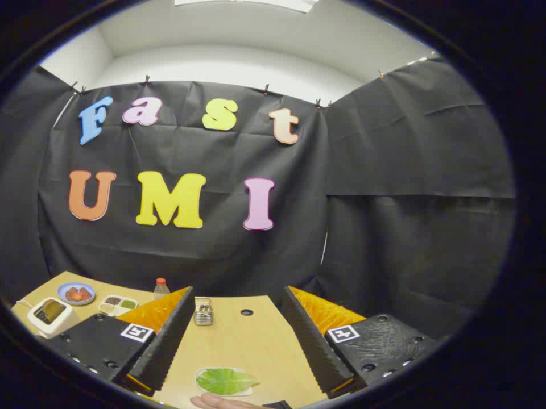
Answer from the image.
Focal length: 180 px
> From where the camera sits, does the surface at [198, 304] lie nearer than the surface at [324, 249]?
yep
> From where the camera sits, does the surface at [306, 81] lie nearer than the surface at [233, 304]?
nope
> From where the camera sits, does the surface at [117, 299] lie nearer than the surface at [277, 241]?
yep
> How much distance lies between the surface at [233, 304] and the surface at [277, 241], point to point?
~460 millimetres
> Tell me how far into the scene the surface at [251, 289] sits, measured from the camera.
~962 millimetres
